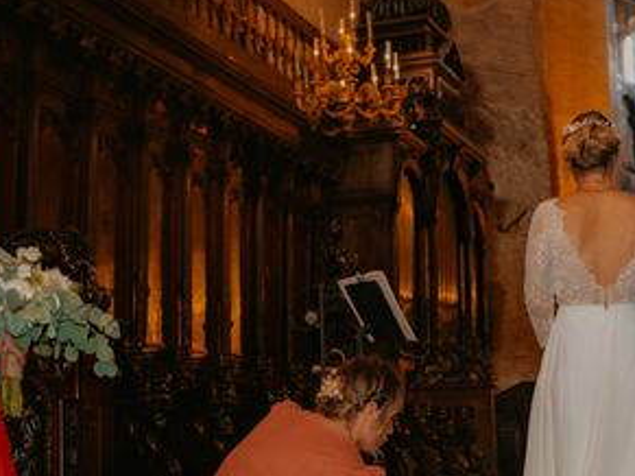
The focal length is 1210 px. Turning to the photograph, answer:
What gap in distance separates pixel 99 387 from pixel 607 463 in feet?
8.50

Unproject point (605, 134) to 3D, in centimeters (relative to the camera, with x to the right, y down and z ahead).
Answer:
(92, -33, 386)

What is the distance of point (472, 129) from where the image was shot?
1695 centimetres

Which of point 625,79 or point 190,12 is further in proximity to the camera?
point 625,79

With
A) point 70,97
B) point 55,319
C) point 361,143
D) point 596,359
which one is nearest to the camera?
point 55,319

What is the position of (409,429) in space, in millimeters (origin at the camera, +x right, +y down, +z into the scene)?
(739, 1536, 9836)

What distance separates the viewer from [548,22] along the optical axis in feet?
71.9

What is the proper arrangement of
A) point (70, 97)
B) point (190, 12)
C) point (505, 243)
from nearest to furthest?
point (70, 97) → point (190, 12) → point (505, 243)

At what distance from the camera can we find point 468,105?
16984mm

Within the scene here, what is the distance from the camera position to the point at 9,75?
7264 millimetres

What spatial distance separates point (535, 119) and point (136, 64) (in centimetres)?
999

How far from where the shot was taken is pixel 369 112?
10654 mm

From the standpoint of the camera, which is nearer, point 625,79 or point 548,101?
point 548,101

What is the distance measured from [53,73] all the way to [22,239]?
2.50 m

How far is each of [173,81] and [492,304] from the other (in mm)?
8400

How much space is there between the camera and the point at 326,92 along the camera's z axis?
10.1 metres

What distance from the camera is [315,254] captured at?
1139 centimetres

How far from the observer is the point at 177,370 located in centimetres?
763

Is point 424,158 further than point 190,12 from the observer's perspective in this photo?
Yes

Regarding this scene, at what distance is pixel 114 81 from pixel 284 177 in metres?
2.90

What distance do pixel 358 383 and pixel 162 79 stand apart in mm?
5818

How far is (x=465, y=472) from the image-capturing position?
429 inches

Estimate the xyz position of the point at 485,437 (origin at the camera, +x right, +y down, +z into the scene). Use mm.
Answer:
(1635, 1939, 11871)
